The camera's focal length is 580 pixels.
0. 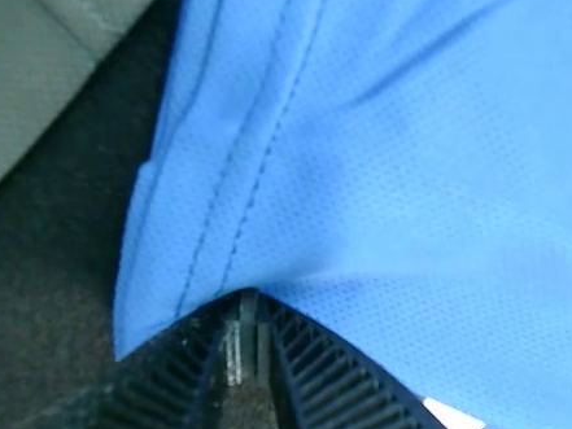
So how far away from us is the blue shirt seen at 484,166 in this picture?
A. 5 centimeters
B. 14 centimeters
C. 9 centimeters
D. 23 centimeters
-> B
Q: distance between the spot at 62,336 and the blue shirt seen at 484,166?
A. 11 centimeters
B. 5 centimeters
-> A
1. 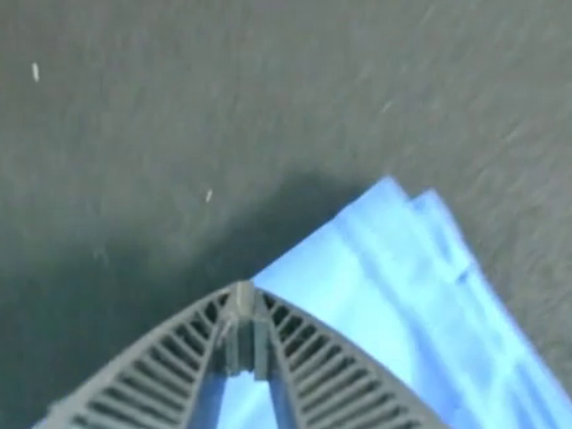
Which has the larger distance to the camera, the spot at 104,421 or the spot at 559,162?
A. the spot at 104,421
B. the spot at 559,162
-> B
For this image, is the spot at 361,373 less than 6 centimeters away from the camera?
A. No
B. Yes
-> A
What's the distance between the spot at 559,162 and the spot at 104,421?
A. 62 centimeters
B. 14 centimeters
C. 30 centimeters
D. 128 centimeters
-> B
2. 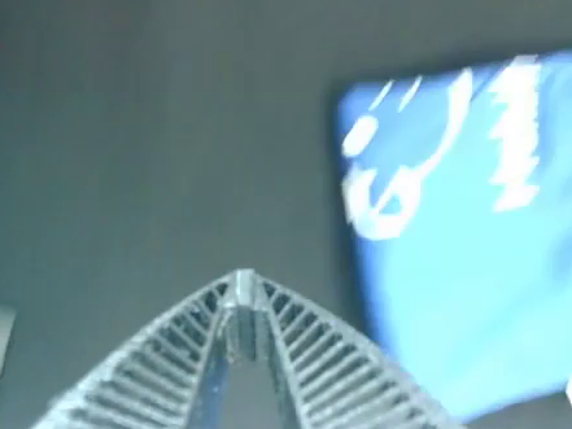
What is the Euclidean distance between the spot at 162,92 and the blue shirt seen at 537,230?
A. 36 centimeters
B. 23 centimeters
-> B
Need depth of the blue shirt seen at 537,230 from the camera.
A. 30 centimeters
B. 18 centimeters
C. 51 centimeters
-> A
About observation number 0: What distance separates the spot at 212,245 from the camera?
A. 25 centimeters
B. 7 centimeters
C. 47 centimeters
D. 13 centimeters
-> D
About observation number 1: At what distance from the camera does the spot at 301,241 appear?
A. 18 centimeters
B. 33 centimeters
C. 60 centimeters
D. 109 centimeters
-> A
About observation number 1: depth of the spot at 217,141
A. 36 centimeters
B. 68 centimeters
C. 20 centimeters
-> C
